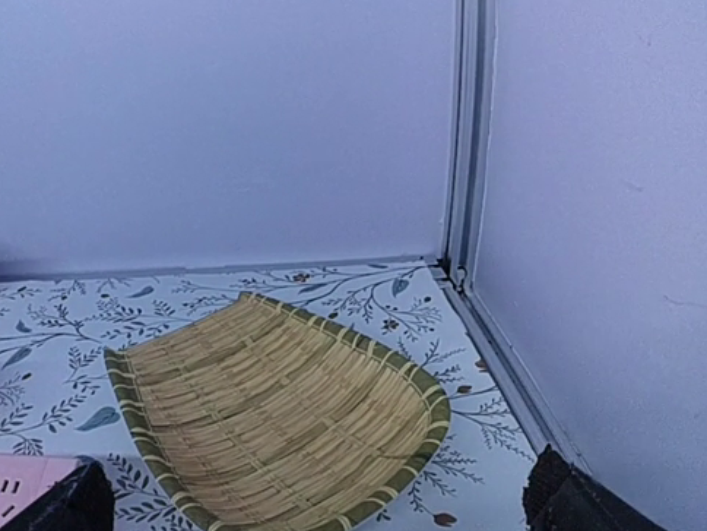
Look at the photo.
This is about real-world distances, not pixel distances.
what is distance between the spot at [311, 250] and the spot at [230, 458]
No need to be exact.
0.29m
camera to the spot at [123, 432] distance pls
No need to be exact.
0.29m
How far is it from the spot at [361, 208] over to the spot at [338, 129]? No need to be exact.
0.09m
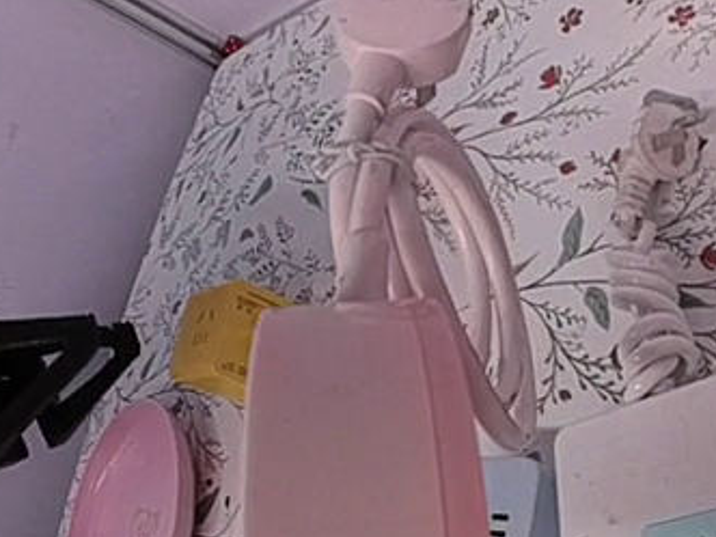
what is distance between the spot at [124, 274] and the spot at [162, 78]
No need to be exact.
0.24m
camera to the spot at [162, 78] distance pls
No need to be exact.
0.84m
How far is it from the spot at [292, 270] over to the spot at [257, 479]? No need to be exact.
0.42m
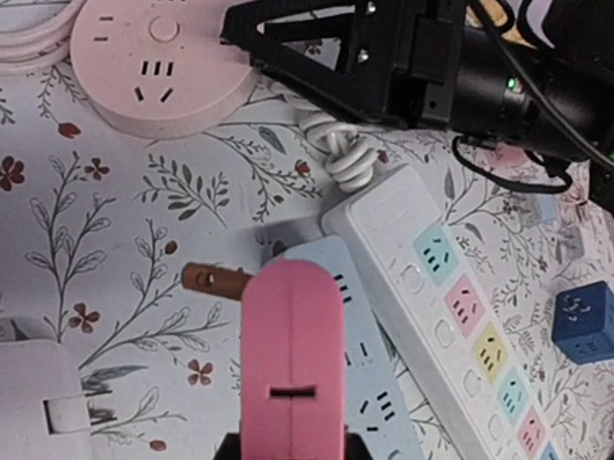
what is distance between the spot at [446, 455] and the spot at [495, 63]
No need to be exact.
0.25m
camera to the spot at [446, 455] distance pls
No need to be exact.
0.29m
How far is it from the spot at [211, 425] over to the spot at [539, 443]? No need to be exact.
0.26m
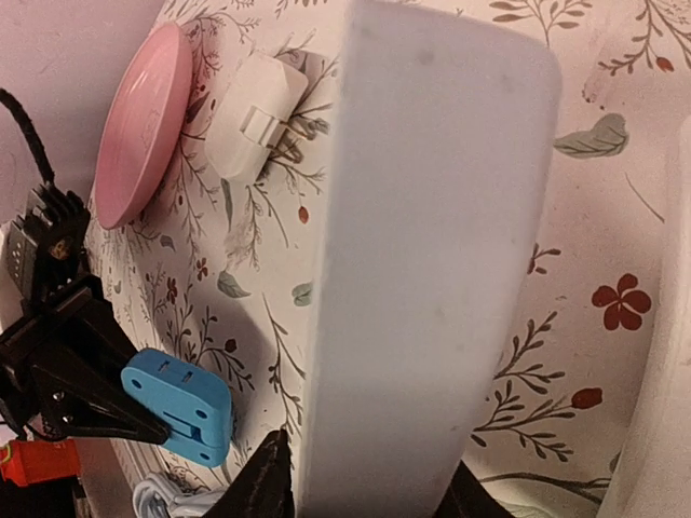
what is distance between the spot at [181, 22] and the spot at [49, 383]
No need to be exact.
0.36m
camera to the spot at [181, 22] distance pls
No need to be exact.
0.31m
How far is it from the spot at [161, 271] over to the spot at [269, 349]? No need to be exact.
0.14m
